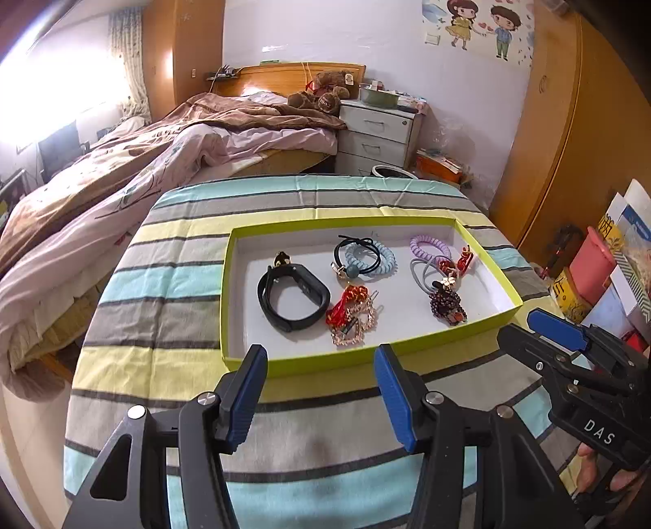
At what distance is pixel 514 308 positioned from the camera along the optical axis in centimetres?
18.9

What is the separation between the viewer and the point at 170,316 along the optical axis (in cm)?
19.5

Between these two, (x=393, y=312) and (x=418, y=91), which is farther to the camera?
(x=418, y=91)

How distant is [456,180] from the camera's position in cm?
125.1

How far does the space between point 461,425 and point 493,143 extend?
1.77 m

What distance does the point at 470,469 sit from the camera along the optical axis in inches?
4.78

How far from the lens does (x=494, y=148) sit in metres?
1.14

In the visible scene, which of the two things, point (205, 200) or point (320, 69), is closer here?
point (205, 200)

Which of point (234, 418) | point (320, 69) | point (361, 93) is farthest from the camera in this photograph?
point (320, 69)

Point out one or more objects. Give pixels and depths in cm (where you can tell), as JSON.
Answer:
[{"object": "blue coil tie", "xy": [366, 256]}, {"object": "gold hair clip", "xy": [352, 315], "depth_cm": 21.0}, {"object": "dark beaded bracelet", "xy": [448, 305]}, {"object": "black wristband", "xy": [293, 297], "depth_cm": 22.3}, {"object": "bed", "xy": [122, 171], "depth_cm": 56.9}, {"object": "purple coil tie", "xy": [429, 246]}]

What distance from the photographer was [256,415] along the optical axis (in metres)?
0.15

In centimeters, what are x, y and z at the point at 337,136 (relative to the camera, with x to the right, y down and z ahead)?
(7.9, -80.7, 119.3)

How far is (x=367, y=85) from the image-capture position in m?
1.12

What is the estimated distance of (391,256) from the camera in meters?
0.26

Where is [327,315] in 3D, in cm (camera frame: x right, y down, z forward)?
(0.4, 2.5, 20.3)

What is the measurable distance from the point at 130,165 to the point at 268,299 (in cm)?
85.2

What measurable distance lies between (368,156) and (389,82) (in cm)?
66.8

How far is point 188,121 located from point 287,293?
1791mm
